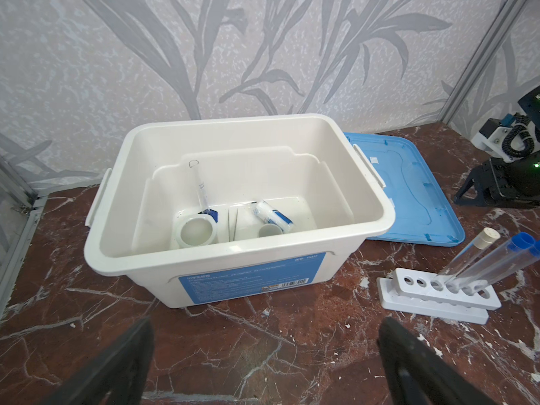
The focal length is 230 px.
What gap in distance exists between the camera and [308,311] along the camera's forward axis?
35.6 cm

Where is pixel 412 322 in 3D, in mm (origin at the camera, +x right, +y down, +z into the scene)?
(219, 172, 354)

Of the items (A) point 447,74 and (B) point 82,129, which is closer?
(B) point 82,129

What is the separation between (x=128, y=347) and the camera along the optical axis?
7.8 cm

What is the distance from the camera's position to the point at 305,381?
0.30 m

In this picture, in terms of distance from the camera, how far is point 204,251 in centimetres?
21.9

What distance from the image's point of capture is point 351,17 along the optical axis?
49.3 cm

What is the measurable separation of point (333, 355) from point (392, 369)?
277 millimetres

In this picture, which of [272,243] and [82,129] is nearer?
[272,243]

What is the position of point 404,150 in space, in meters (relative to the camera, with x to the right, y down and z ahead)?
(0.370, -0.135, 0.634)

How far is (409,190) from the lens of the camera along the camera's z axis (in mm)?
533

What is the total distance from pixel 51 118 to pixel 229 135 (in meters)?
0.35

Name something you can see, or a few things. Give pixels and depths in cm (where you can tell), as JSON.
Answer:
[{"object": "blue-labelled bottle", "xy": [271, 215], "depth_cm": 43.0}, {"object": "open white bin", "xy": [112, 224], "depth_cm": 24.0}, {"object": "blue-based clear cylinder", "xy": [201, 189]}]

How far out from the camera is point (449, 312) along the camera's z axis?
0.35 meters

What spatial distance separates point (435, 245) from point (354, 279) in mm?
185

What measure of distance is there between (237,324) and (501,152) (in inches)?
20.31

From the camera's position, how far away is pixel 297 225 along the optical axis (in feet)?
1.49

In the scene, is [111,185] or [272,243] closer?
[272,243]
